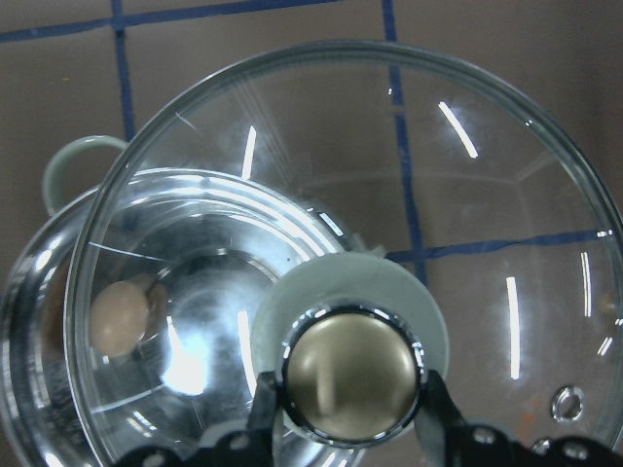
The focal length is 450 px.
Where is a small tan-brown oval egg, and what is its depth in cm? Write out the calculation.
Location: (120, 308)
Edge pixels: (91, 319), (147, 319)
Size in pixels = 147 - 91 = 56 px
Actual size ≈ 2.8 cm
Distance = focal length × actual size / size in pixels = 450 × 2.8 / 56 = 22.5 cm
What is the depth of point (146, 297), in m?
0.230
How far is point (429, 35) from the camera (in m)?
0.400
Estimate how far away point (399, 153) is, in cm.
39.3
